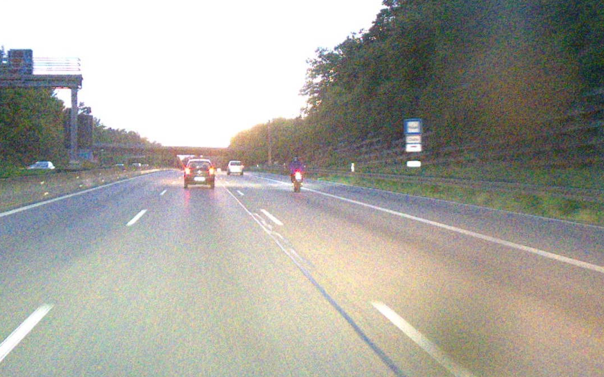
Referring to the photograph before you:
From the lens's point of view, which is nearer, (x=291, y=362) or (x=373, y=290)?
(x=291, y=362)

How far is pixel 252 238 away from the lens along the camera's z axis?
16.9 m

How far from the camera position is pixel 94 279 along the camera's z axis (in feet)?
36.3

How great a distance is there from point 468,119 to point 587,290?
132ft

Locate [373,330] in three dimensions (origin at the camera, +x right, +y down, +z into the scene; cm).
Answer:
(62, 120, 821)

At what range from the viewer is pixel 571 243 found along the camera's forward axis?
17.0m

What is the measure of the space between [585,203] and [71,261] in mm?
16729

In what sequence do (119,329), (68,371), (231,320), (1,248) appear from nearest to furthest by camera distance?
(68,371) → (119,329) → (231,320) → (1,248)

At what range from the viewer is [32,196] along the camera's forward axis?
103 ft

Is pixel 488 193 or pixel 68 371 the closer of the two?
pixel 68 371

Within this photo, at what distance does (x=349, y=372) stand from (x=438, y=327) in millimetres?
2001

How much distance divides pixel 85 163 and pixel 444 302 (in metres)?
46.0

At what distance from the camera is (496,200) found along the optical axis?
3126 cm

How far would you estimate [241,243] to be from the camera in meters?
15.9

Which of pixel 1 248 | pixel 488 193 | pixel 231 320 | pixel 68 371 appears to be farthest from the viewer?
pixel 488 193

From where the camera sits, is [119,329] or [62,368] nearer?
[62,368]

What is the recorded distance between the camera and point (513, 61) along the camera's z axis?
4530cm

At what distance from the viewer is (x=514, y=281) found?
38.0ft

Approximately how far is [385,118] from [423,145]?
13601 millimetres

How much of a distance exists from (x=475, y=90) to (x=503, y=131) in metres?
5.15

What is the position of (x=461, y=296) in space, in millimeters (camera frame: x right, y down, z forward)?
(1738, 1129, 10239)

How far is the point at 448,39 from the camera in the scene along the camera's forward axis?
53.8 m

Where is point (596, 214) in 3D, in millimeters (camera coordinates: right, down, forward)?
(7467, 604, 23969)
